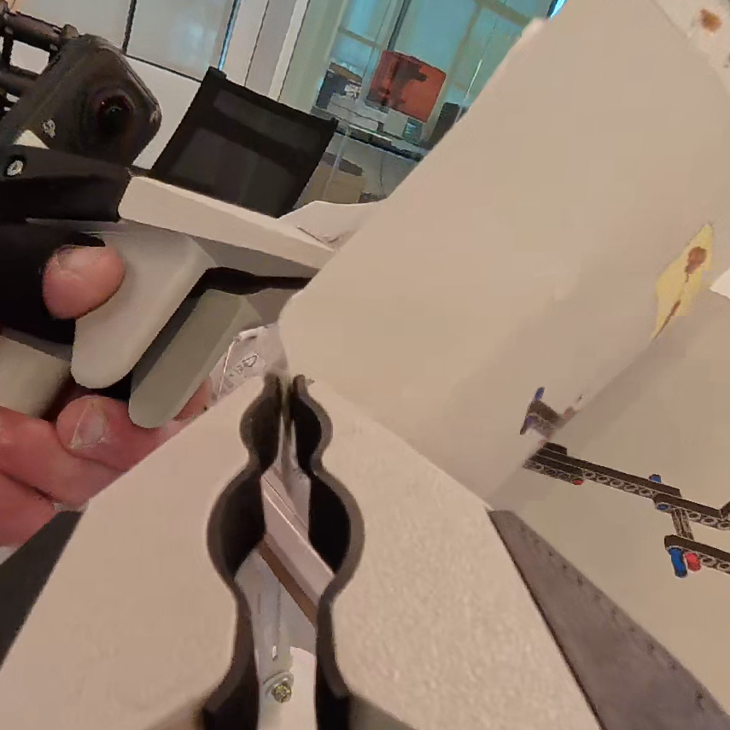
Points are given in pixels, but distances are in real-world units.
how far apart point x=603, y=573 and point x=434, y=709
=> Roughly 19.0 cm.
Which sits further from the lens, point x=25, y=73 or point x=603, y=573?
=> Point x=25, y=73.
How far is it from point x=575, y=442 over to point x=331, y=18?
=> Roughly 563.2 cm.
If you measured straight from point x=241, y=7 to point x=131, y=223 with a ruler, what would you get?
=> Roughly 562.2 cm.
